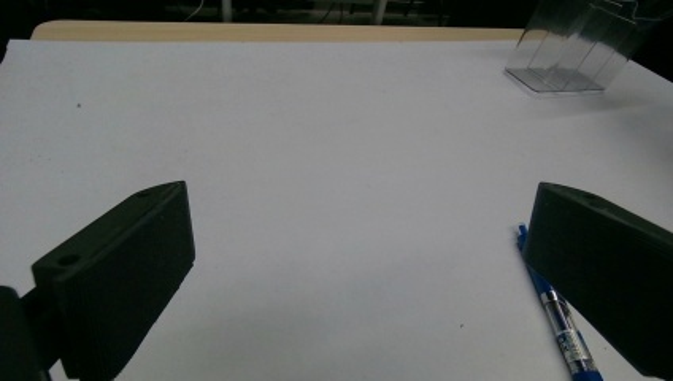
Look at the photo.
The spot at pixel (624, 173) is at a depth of 12.7 in.
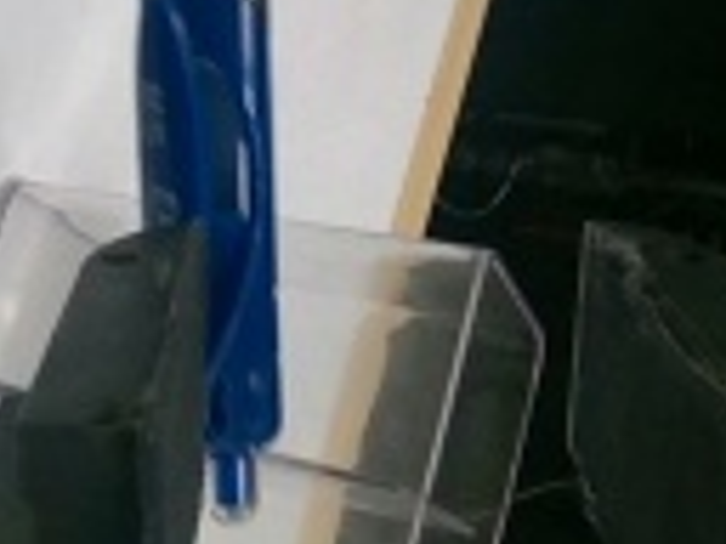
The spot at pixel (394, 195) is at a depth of 17.8 in.
